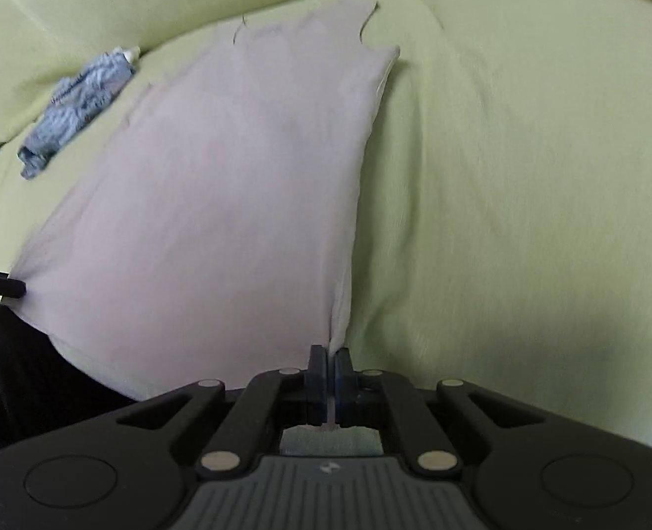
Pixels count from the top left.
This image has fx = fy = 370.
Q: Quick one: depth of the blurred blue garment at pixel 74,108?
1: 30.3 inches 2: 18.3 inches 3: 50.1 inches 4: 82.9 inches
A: 2
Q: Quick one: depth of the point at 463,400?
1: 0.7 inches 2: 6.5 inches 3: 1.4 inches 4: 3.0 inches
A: 4
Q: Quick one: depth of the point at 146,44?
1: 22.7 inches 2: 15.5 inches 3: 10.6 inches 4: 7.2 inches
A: 1
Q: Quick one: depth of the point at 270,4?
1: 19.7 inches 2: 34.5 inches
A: 1
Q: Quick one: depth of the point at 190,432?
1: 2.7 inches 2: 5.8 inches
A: 1
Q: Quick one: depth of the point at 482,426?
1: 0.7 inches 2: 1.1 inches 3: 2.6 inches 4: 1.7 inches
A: 3
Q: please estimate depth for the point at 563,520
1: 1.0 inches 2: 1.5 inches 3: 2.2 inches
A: 2
